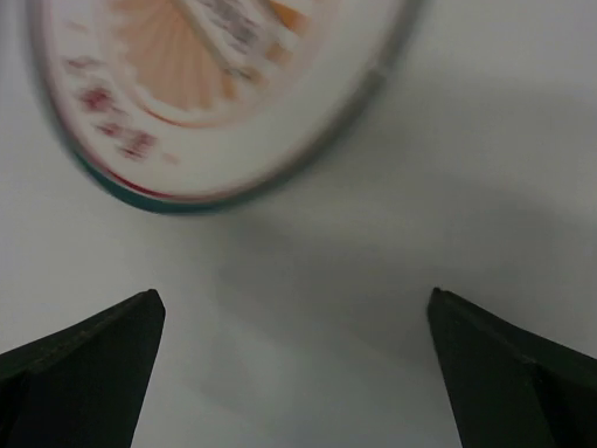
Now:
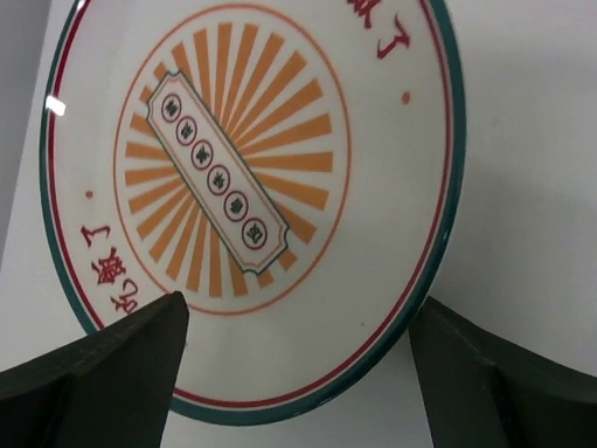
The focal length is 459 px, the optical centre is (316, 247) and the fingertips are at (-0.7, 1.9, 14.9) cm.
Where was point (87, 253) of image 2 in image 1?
[73, 84]
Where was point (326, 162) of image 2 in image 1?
out of view
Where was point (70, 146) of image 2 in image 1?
out of view
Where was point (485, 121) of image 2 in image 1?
out of view
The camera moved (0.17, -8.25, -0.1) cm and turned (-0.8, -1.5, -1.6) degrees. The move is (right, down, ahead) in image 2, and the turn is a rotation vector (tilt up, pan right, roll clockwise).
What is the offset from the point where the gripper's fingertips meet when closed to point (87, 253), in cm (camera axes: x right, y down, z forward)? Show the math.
Match in image 1: (73, 84)
Lens distortion: small
Without the rotation = (73, 84) rotated by (0.8, 1.5, 1.6) degrees = (92, 72)
Parallax in y = 72 − 253 = -181 px
Pixels from centre = 72 − 247 = -175 px
Depth = (focal length × move down − pixels from centre × move ahead) / parallax = (459 × (-8.25) − (-175) × (-0.1)) / (-181) = (-3786.75 − 17.5) / (-181) = -3804.25 / (-181) = 21.0 cm
Right of the camera = (x − centre x) × depth / focal length = (87 − 316) × 21.0 / 459 = -10.5 cm
Down from the camera = (y − centre y) × depth / focal length = (253 − 247) × 21.0 / 459 = 0.3 cm
Offset = (right, down, depth) − fingertips = (-10.5, 0.3, 21.0) − (-0.7, 1.9, 14.9) = (-9.8, -1.6, 6.1) cm
Between the fingers? no
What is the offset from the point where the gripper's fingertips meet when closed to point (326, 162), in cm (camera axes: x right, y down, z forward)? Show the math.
Match in image 1: out of view, so can't triangulate
Estimated depth ≈ 15.8 cm
Right of the camera = (x − centre x) × depth / focal length = (326 − 316) × 15.8 / 459 = 0.3 cm
Down from the camera = (y − centre y) × depth / focal length = (162 − 247) × 15.8 / 459 = -2.9 cm
Offset = (right, down, depth) − fingertips = (0.3, -2.9, 15.8) − (-0.7, 1.9, 14.9) = (1.0, -4.8, 0.9) cm
Between the fingers? no
